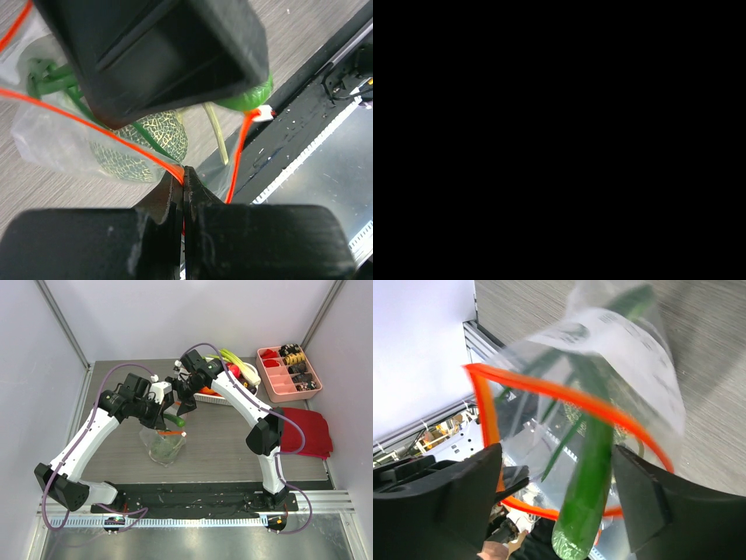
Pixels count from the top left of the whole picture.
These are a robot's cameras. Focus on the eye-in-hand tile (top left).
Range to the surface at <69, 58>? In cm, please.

about 7.7 centimetres

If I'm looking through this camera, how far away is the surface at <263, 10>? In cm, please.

about 37.0 centimetres

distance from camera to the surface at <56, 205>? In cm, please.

about 34.2 centimetres

